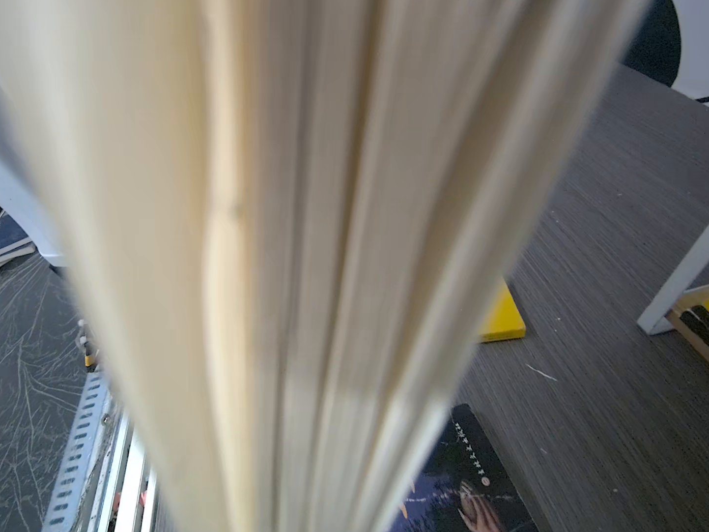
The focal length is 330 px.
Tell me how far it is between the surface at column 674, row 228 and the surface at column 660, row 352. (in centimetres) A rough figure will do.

About 14 cm.

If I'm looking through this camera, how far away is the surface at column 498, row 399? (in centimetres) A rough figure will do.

About 32 cm.

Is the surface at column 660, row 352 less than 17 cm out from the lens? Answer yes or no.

No.

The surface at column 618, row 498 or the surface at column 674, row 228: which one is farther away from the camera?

The surface at column 674, row 228.

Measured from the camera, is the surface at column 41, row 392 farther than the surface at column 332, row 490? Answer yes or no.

Yes.

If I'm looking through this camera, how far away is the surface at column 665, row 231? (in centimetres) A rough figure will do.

About 40 cm.

